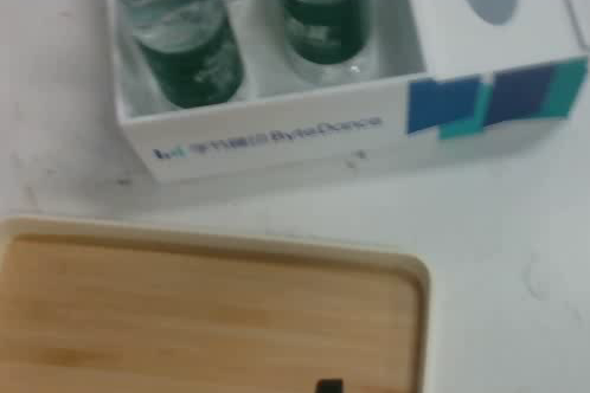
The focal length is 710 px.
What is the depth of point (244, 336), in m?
0.454
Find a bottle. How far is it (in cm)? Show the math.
Position in the image: (180, 26)
Opposite edges: (142, 53), (231, 27)
Apparent size = √((231 - 142)² + (53 - 27)²) = 93 px
Physical size ≈ 5.4 cm
Distance from the camera = focal length × physical size / apparent size = 710 × 5.4 / 93 = 41.2 cm
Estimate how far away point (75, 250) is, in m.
0.473
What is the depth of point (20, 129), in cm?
50.5
